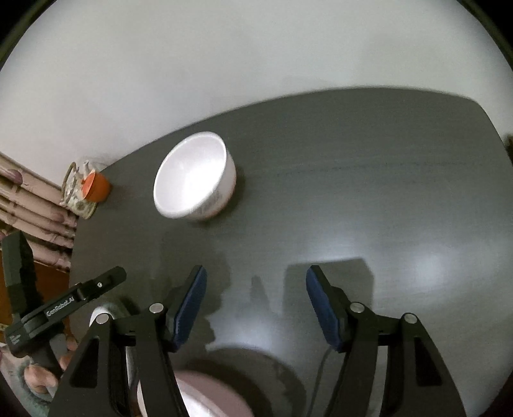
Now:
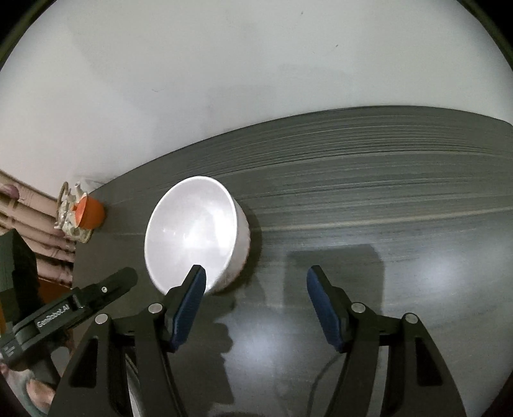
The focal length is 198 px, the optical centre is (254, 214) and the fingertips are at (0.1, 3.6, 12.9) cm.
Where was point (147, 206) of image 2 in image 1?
[148, 184]
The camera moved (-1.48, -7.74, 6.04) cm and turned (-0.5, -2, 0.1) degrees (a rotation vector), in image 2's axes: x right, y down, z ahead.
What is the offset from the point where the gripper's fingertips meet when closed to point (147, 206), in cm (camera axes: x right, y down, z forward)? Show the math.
Same point in image 1: (148, 184)
Lens distortion: too large to triangulate
Estimated depth: about 30.2 cm
Right of the camera: about -18.3 cm
Down from the camera: about -1.4 cm
From the fingertips = (right, down, depth) - fingertips = (-18.3, -1.4, 30.2) - (0.1, 3.6, 12.9) = (-18.4, -5.0, 17.3) cm
Between the fingers? no
